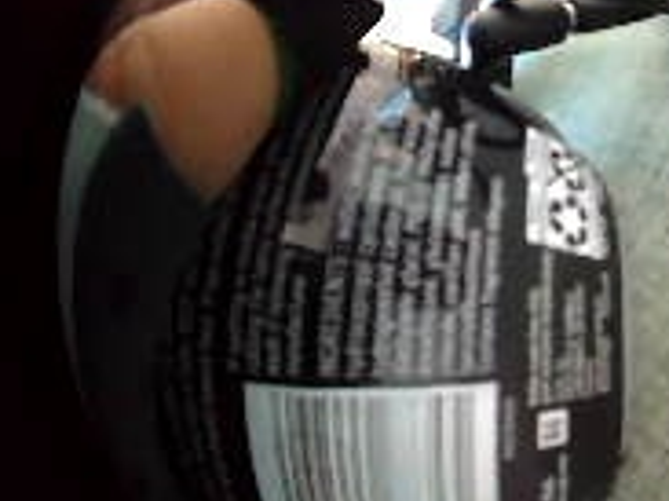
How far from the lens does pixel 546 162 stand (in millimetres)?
46

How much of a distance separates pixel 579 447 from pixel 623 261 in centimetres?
4.6

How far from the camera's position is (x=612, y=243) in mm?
45

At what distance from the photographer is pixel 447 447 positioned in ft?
0.111

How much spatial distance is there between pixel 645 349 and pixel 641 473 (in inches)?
1.24

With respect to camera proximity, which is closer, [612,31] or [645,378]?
[645,378]

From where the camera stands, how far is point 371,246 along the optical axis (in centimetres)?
3.9

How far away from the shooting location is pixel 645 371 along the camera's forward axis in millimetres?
35

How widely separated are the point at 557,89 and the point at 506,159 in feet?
0.279

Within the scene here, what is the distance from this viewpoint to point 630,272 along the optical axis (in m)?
0.044

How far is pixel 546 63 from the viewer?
0.318 feet

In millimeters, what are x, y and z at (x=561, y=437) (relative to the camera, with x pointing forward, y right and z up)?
(35, 31, -34)

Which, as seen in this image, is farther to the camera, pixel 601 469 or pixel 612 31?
pixel 612 31

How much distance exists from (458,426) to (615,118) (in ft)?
0.301

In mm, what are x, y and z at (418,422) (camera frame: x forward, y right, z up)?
(34, 8, -22)

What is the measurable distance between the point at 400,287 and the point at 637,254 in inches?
2.27

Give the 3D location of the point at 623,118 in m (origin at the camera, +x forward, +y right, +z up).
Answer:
(0.049, 0.076, 0.039)

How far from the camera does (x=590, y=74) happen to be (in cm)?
6.6

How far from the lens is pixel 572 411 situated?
36mm

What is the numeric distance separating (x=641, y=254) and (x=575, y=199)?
23 millimetres
